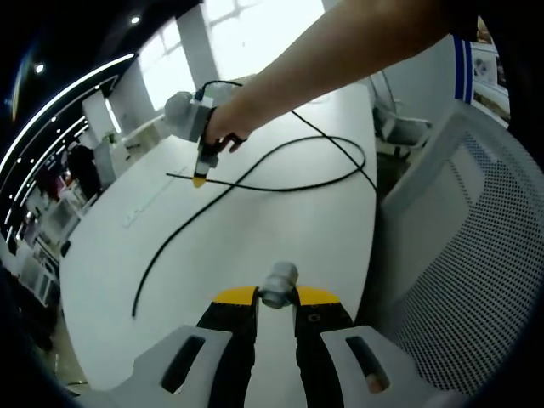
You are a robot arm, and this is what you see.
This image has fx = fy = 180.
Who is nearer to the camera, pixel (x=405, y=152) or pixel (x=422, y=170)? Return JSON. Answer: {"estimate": "pixel (x=422, y=170)"}
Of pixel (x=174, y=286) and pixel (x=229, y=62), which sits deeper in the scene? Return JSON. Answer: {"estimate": "pixel (x=229, y=62)"}
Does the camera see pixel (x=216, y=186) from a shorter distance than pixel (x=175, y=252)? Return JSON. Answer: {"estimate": false}
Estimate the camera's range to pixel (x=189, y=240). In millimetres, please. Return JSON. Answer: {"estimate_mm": 319}
